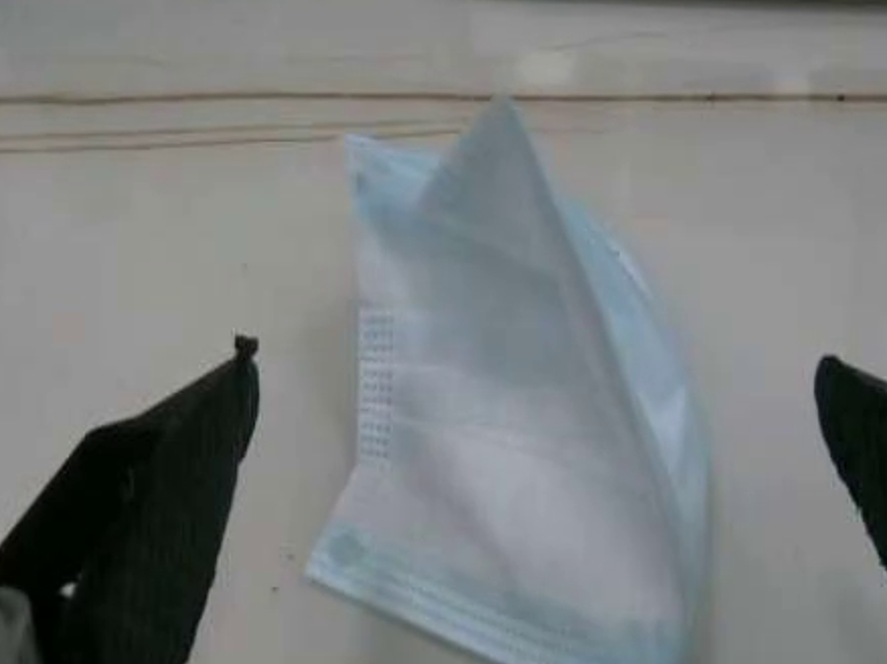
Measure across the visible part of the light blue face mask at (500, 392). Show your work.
Physical size ≈ 9.0 cm
Edges: (358, 379), (697, 410)
Size in the image = √((697 − 358)² + (410 − 379)²) = 340 px
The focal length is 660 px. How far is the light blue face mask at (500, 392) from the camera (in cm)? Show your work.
Depth = focal length × physical size / size in the image = 660 × 9.0 / 340 = 17.5 cm
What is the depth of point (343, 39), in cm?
30.8
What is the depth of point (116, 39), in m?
0.33
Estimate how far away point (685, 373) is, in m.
0.18
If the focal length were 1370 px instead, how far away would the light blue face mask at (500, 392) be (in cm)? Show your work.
Depth = focal length × physical size / size in the image = 1370 × 9.0 / 340 = 36.3 cm
